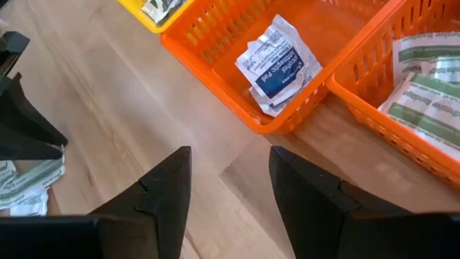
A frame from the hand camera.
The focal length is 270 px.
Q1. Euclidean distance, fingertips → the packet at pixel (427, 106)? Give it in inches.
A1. 4.1 in in a straight line.

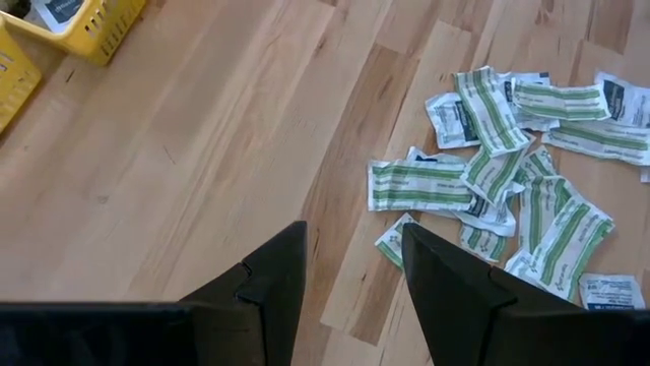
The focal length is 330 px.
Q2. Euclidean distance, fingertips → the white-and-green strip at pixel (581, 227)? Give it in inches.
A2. 9.6 in in a straight line.

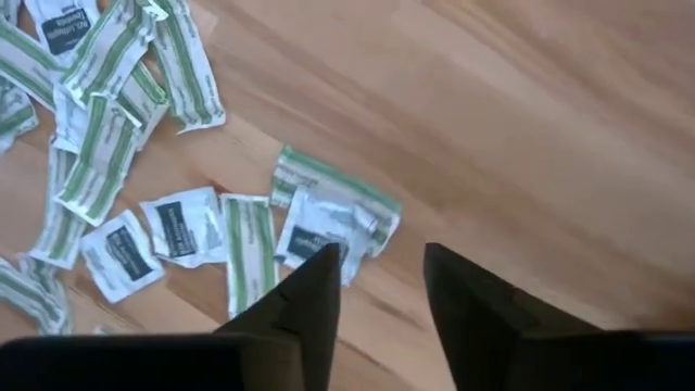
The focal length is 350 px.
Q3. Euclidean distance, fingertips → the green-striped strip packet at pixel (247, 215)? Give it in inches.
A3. 5.4 in in a straight line.

